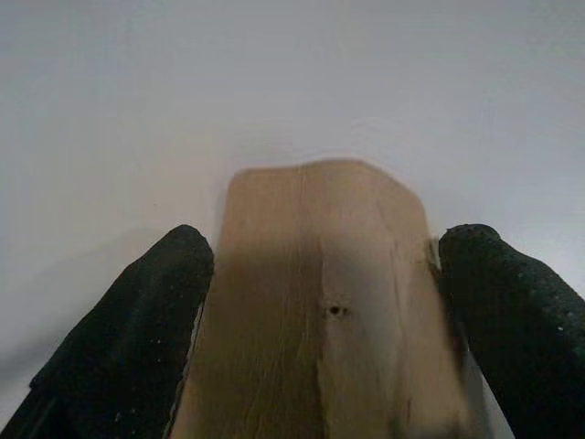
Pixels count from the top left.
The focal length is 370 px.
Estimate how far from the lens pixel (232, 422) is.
~73 millimetres

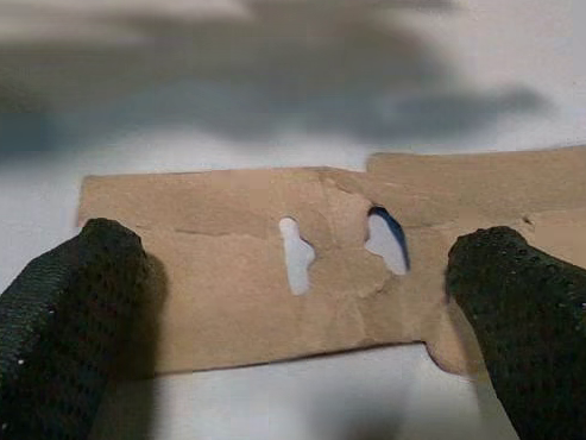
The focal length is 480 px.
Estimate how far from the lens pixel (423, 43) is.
~176 millimetres

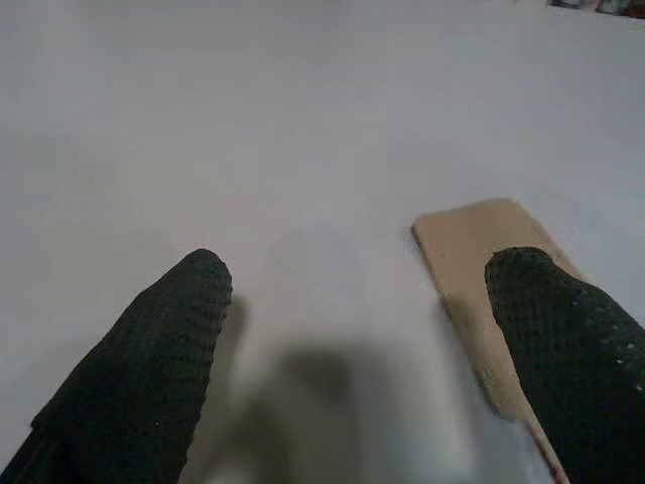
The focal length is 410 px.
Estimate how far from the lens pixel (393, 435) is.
~103 millimetres

